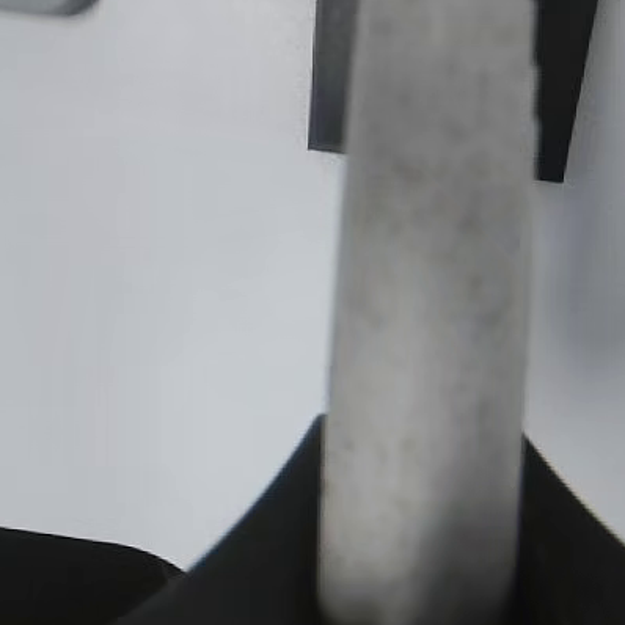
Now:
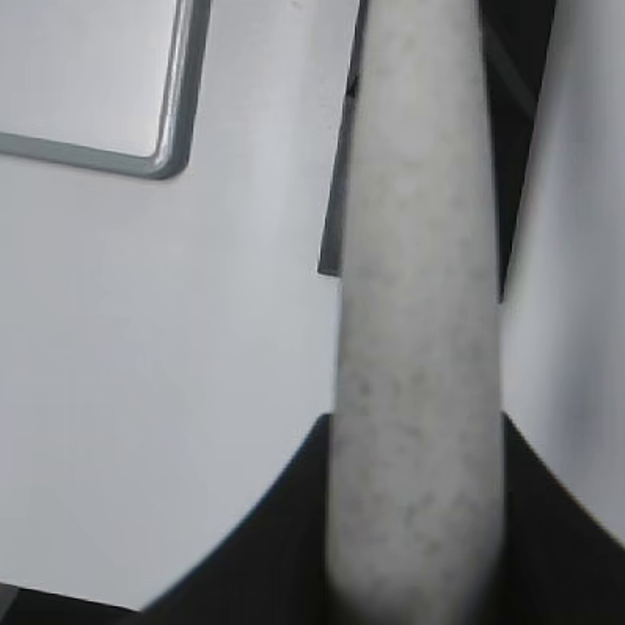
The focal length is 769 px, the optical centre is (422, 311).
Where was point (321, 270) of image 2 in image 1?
[312, 146]
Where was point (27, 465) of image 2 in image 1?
out of view
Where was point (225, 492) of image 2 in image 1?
[209, 421]
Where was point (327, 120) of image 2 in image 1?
out of view
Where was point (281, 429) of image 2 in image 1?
[272, 349]
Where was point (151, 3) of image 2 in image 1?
out of view
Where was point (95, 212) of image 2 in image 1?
out of view
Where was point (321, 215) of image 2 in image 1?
[303, 65]
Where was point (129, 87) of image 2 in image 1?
out of view
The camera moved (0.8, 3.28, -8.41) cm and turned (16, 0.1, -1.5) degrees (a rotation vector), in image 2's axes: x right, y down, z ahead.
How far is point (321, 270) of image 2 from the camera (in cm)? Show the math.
Match in image 1: (312, 146)
Lens distortion: small
Without the rotation = (312, 146) rotated by (-16, -0.1, 1.5) degrees = (314, 360)
Disparity in y = 360 − 270 = 90 px
Pixels from centre = 360 − 311 = 49 px
Depth = (focal length × move down − pixels from centre × move ahead) / disparity = (769 × 3.28 − 49 × (-8.41)) / 90 = (2522.32 − (-412.09)) / 90 = 2934.41 / 90 = 32.6 cm
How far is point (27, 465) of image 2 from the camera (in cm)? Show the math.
Match in image 1: out of view, so can't triangulate
Depth by eye ≈ 34.1 cm
